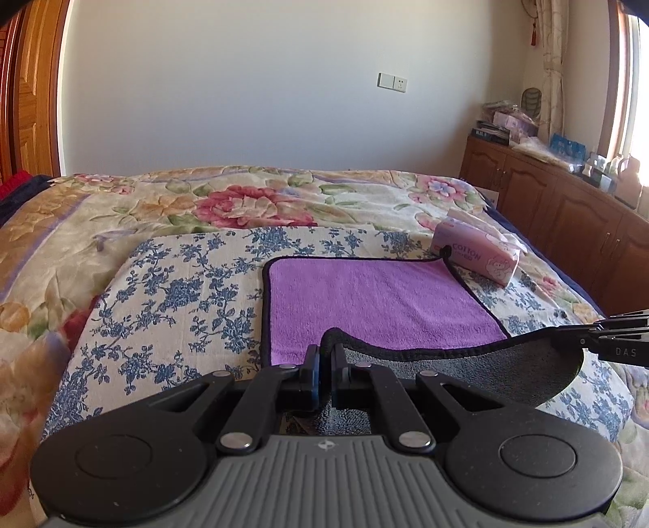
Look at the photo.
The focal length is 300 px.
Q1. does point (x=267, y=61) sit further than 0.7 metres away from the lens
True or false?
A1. True

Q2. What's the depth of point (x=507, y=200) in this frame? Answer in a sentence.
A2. I'd estimate 1.39 metres.

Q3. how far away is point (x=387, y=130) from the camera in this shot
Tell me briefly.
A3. 1.55 metres.

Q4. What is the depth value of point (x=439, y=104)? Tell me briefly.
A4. Looks like 1.50 metres.

